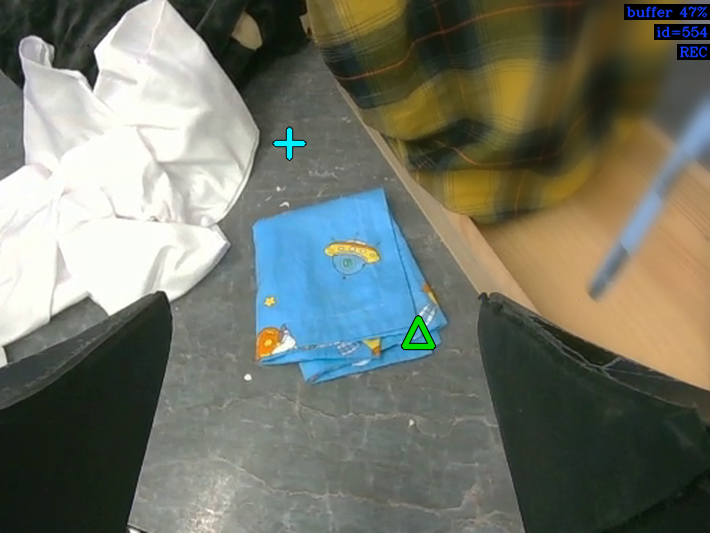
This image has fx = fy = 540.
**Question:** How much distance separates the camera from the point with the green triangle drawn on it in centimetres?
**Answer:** 51 centimetres

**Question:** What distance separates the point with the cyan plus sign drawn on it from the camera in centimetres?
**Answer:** 66 centimetres

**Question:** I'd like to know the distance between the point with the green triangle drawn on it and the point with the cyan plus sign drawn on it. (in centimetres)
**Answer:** 29 centimetres

